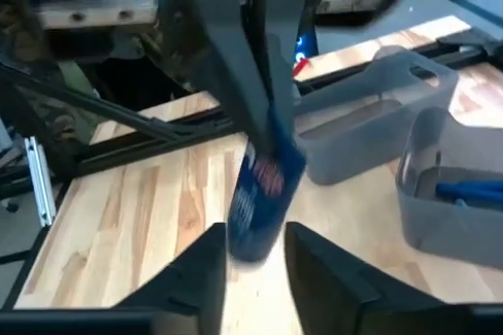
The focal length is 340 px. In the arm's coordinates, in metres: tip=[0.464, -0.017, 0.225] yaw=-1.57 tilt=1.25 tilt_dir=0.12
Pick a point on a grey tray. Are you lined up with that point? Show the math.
Grey tray: pixel (459, 229)
Going straight down, the gripper lands: below the picture
Offset right in the picture ≈ 0.129 m
Offset up in the picture ≈ 0.117 m
Picture right, in the arm's axes = (cos(yaw), sin(yaw)) = (cos(-1.57), sin(-1.57)) = (0.001, -1.000)
Picture up, in the arm's axes = (-sin(yaw), cos(yaw)) = (1.000, 0.001)
Move = offset right · picture right + offset up · picture up = 0.129 · (0.001, -1.000) + 0.117 · (1.000, 0.001) = (0.117, -0.129) m
Goal = tip + move = (0.464, -0.017) + (0.117, -0.129) = (0.581, -0.146) m
Length of the move = √(0.117² + (-0.129)²) = 0.174 m
Lined up (within 0.02 m)? 0.174 ≥ 0.02, so no
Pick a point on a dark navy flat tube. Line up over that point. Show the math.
Dark navy flat tube: pixel (263, 202)
Going straight down, the gripper lands: below the picture
Offset right in the picture ≈ -0.001 m
Offset up in the picture ≈ 0.035 m
Picture right, in the arm's axes = (cos(yaw), sin(yaw)) = (cos(-1.57), sin(-1.57)) = (0.001, -1.000)
Picture up, in the arm's axes = (-sin(yaw), cos(yaw)) = (1.000, 0.001)
Move = offset right · picture right + offset up · picture up = -0.001 · (0.001, -1.000) + 0.035 · (1.000, 0.001) = (0.035, 0.001) m
Goal = tip + move = (0.464, -0.017) + (0.035, 0.001) = (0.499, -0.016) m
Length of the move = √(0.035² + 0.001²) = 0.035 m
Lined up before moving (within 0.02 m)? 0.035 ≥ 0.02, so no
